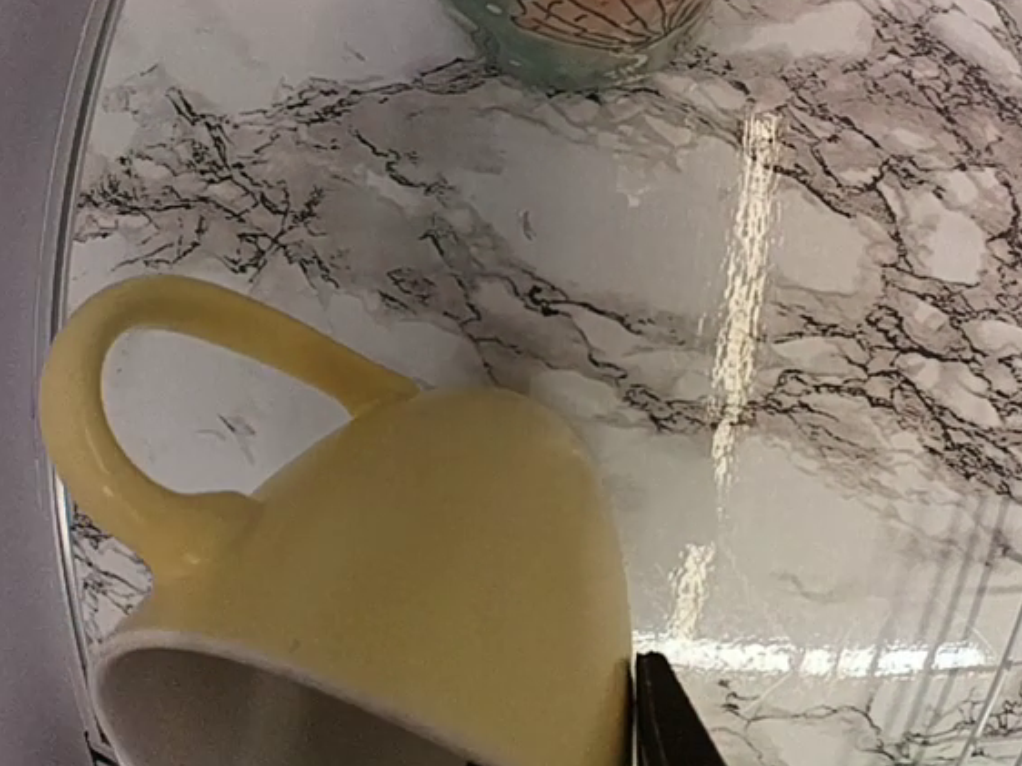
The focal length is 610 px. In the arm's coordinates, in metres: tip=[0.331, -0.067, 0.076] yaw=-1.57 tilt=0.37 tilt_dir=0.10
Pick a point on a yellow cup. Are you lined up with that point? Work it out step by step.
Yellow cup: pixel (404, 612)
Spot straight below the gripper: (597, 678)
Error right in the image ≈ -0.020 m
Error up in the image ≈ 0.026 m
Image right, in the arm's axes = (cos(yaw), sin(yaw)) = (cos(-1.57), sin(-1.57)) = (0.001, -1.000)
Image up, in the arm's axes = (-sin(yaw), cos(yaw)) = (1.000, 0.001)
Move = error right * image right + error up * image up = -0.020 * (0.001, -1.000) + 0.026 * (1.000, 0.001) = (0.026, 0.020) m
Target = tip + move = (0.331, -0.067) + (0.026, 0.020) = (0.357, -0.047) m
Length of the move = sqrt(0.026^2 + 0.020^2) = 0.033 m
Lined up (within 0.02 m)? 0.033 >= 0.02, so no
